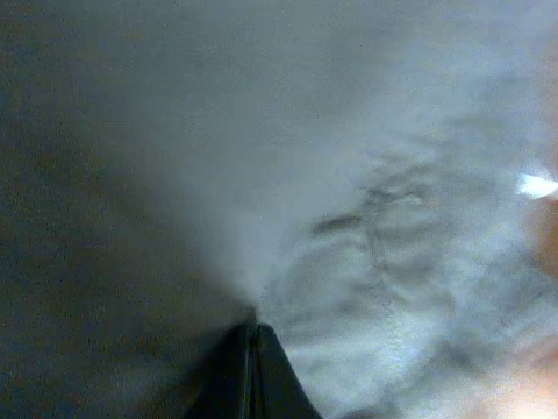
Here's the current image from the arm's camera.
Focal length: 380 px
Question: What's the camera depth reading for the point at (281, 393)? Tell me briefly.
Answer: Its depth is about 6.1cm.

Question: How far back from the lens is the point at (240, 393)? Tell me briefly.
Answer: About 6.1cm from the camera.

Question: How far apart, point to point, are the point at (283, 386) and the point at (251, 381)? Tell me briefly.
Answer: Around 0.6cm, point to point.

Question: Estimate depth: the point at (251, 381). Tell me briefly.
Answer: Its depth is about 6.6cm.

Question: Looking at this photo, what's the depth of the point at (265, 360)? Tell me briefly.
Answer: The depth is 7.2cm.

